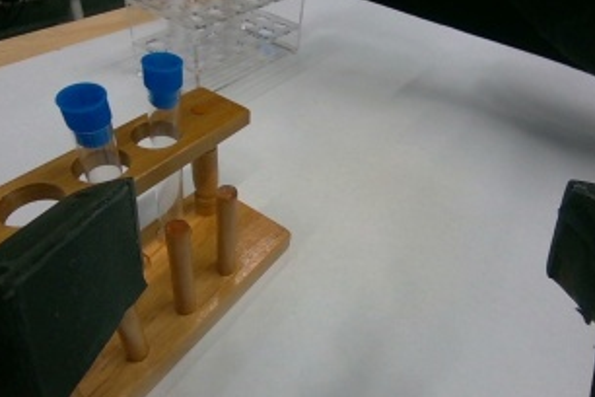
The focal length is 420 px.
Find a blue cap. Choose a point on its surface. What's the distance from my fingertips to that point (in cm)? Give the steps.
Where the fingertips would meet: at (341, 207), depth ≈ 11.4 cm
Blue cap: at (160, 63), depth ≈ 16.9 cm
Forward = object depth − fingertip depth = 16.9 − 11.4 = 5.5 cm
Right of the fingertips ≈ -6.8 cm
Down from the fingertips ≈ -5.4 cm
Distance = √(forward² + right² + down²) = √(5.5² + (-6.8)² + (-5.4)²) = 10.3 cm
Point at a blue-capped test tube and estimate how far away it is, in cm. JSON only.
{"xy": [82, 96], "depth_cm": 14.6}
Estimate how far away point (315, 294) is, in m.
0.237
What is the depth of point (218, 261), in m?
0.218
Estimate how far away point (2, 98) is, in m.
0.347
